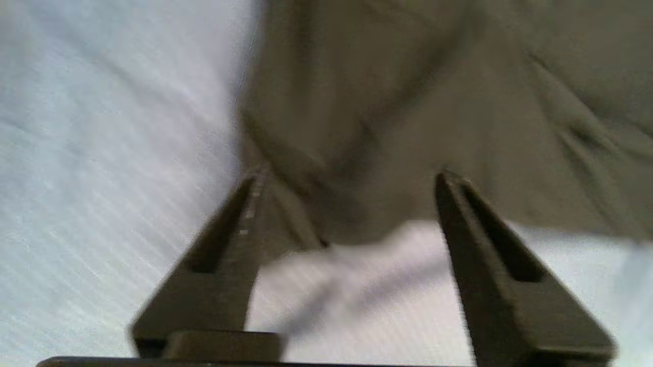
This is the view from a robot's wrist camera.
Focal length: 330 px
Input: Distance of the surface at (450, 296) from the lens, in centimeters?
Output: Around 25.8 cm.
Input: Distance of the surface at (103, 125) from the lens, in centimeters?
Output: Around 15.3 cm.
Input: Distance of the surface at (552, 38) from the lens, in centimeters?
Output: Around 22.9 cm.
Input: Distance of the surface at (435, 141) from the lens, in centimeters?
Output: Around 21.4 cm.
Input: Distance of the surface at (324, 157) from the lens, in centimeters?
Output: Around 18.9 cm.
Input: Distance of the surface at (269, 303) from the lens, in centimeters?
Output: Around 20.9 cm.
